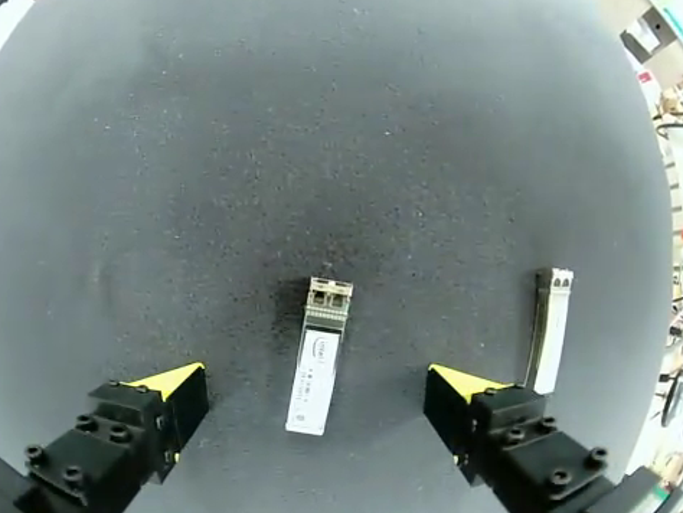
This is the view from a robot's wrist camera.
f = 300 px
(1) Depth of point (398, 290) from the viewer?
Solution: It's about 10.4 cm away.
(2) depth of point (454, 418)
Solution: Close to 8.0 cm.
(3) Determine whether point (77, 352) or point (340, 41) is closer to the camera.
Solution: Closer: point (77, 352)
